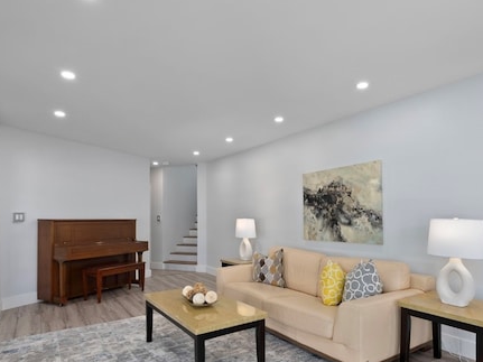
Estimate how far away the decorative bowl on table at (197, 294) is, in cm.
274.2
